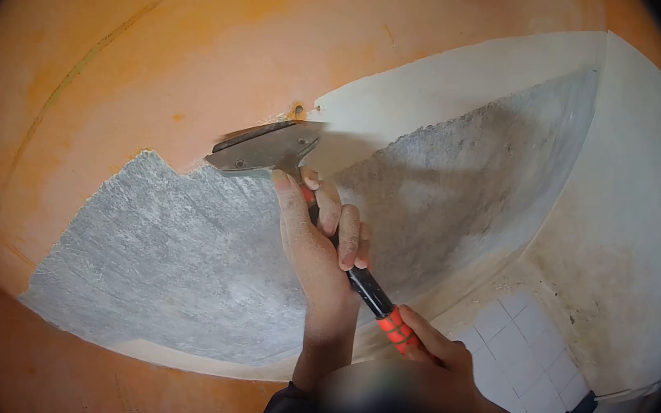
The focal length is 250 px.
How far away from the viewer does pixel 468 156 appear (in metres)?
0.389

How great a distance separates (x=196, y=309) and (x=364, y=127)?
0.426m

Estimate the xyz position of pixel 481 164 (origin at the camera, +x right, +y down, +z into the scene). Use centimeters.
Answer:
(30.1, -8.4, 42.4)

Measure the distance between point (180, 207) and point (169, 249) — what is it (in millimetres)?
79

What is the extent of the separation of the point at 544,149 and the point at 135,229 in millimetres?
951

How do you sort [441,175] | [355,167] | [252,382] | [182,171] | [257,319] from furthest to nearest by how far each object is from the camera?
[252,382] → [257,319] → [441,175] → [355,167] → [182,171]

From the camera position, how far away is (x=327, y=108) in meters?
0.239

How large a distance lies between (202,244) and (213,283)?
0.103 meters

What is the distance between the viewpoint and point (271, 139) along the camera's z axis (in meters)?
0.218

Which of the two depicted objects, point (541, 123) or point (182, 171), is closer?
point (182, 171)

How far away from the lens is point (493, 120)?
0.345 m

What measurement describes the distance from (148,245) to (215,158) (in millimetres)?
175

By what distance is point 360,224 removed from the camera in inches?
8.48

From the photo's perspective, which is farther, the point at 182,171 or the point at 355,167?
the point at 355,167

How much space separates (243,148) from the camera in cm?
20.7

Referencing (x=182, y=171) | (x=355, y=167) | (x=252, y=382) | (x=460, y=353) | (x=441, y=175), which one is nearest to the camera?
(x=460, y=353)

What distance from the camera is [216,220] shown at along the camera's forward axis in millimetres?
280

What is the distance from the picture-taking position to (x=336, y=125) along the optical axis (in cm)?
25.5

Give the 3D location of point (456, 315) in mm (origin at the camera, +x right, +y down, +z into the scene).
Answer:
(1045, 886, 1725)

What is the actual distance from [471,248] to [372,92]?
71.5 centimetres

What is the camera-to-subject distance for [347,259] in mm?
195

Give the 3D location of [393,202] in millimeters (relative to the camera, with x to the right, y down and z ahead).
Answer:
(101, -6, 388)

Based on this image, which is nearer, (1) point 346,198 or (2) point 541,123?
(1) point 346,198
